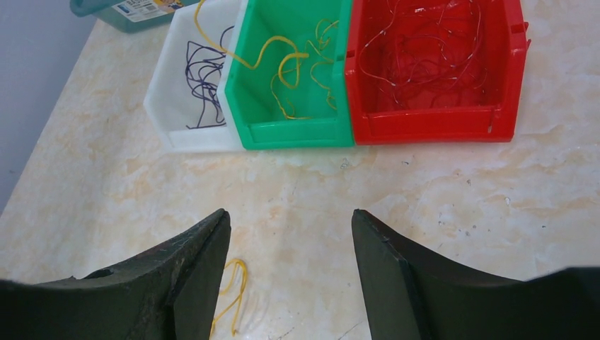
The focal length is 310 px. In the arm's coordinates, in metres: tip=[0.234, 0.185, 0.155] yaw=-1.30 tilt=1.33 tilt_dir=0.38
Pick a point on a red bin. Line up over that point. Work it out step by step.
Red bin: pixel (439, 126)
Going straight down, the gripper lands at: (365, 258)
Gap right in the image: about 0.078 m
Gap up in the image: about 0.090 m
Image right, in the arm's axes = (cos(yaw), sin(yaw)) = (cos(-1.30), sin(-1.30)) = (0.267, -0.964)
Image up, in the arm's axes = (-sin(yaw), cos(yaw)) = (0.964, 0.267)
Move = gap right * image right + gap up * image up = 0.078 * (0.267, -0.964) + 0.090 * (0.964, 0.267) = (0.108, -0.051) m
Target = tip + move = (0.234, 0.185) + (0.108, -0.051) = (0.342, 0.134) m
Distance to move = sqrt(0.108^2 + (-0.051)^2) = 0.119 m
Already lined up (within 0.02 m)? 0.119 >= 0.02, so no
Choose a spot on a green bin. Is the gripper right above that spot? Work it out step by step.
Green bin: pixel (297, 132)
Going straight down, the gripper lands at: (365, 258)
Gap right in the image: about -0.043 m
Gap up in the image: about 0.115 m
Image right, in the arm's axes = (cos(yaw), sin(yaw)) = (cos(-1.30), sin(-1.30)) = (0.267, -0.964)
Image up, in the arm's axes = (-sin(yaw), cos(yaw)) = (0.964, 0.267)
Move = gap right * image right + gap up * image up = -0.043 * (0.267, -0.964) + 0.115 * (0.964, 0.267) = (0.099, 0.072) m
Target = tip + move = (0.234, 0.185) + (0.099, 0.072) = (0.333, 0.257) m
Distance to move = sqrt(0.099^2 + 0.072^2) = 0.122 m
Lined up (within 0.02 m)? 0.122 >= 0.02, so no
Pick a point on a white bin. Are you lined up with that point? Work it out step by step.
White bin: pixel (164, 106)
Going straight down, the gripper lands at: (365, 258)
Gap right in the image: about -0.207 m
Gap up in the image: about 0.182 m
Image right, in the arm's axes = (cos(yaw), sin(yaw)) = (cos(-1.30), sin(-1.30)) = (0.267, -0.964)
Image up, in the arm's axes = (-sin(yaw), cos(yaw)) = (0.964, 0.267)
Move = gap right * image right + gap up * image up = -0.207 * (0.267, -0.964) + 0.182 * (0.964, 0.267) = (0.120, 0.248) m
Target = tip + move = (0.234, 0.185) + (0.120, 0.248) = (0.354, 0.433) m
Distance to move = sqrt(0.120^2 + 0.248^2) = 0.276 m
Lined up (within 0.02 m)? 0.276 >= 0.02, so no
